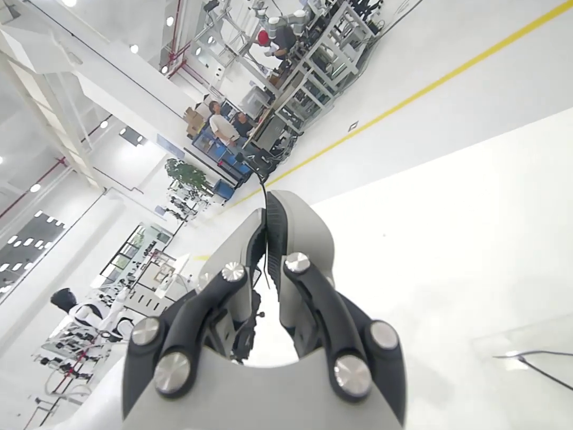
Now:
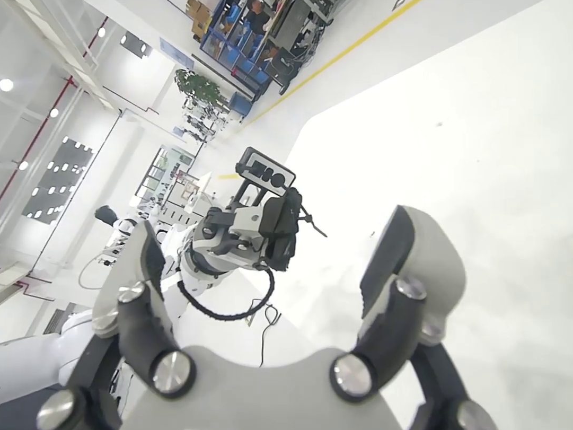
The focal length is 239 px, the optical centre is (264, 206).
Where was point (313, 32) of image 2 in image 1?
[288, 139]
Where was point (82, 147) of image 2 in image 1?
[54, 221]
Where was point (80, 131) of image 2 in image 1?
[57, 206]
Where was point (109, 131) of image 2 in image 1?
[89, 207]
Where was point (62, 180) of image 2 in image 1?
[20, 256]
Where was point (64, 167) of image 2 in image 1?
[27, 242]
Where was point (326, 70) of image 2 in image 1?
[299, 168]
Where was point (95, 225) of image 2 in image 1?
[42, 311]
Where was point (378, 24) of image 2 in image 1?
[338, 139]
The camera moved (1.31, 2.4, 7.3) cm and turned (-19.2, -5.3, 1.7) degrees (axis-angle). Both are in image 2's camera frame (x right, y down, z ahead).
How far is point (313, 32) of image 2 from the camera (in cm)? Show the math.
Same point in image 1: (288, 139)
Lens distortion: small
With the camera's turn undone = (288, 139) rotated by (19.2, 5.3, -1.7) degrees = (313, 36)
Shift in y = 36 − 32 = 4 px, too small to triangulate
Estimated depth ≈ 357.6 cm
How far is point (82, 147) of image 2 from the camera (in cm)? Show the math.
Same point in image 1: (54, 221)
Lens distortion: small
With the camera's turn undone = (54, 221) rotated by (19.2, 5.3, -1.7) degrees = (84, 147)
Shift in x = 84 − 82 = 2 px, too small to triangulate
Estimated depth ≈ 569.2 cm
